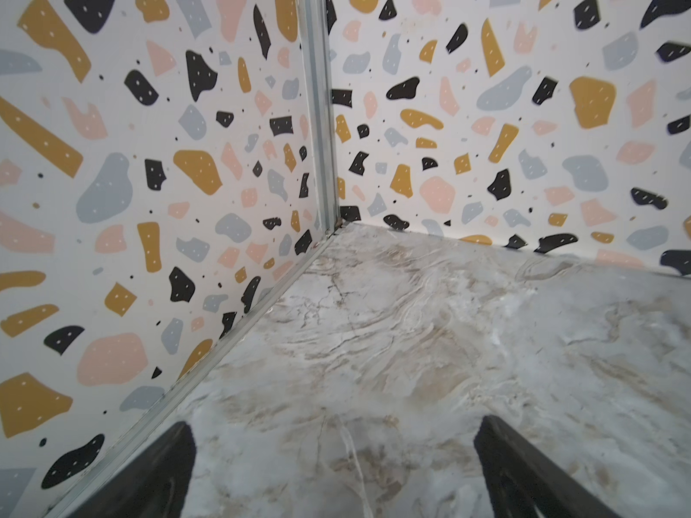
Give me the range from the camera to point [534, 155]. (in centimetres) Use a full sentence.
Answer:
Along the camera's viewing axis, point [534, 155] is 42.3 cm out.
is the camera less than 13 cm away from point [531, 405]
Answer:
No.
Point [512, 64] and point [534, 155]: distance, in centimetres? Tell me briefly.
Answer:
Straight-line distance, point [512, 64] to point [534, 155]: 11.4 cm.
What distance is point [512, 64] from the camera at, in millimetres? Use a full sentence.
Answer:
The estimated depth of point [512, 64] from the camera is 389 mm.
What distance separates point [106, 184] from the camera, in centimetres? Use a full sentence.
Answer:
From where the picture was taken, point [106, 184] is about 25.5 cm away.
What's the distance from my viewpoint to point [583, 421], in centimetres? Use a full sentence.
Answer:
The camera is separated from point [583, 421] by 24.0 cm.
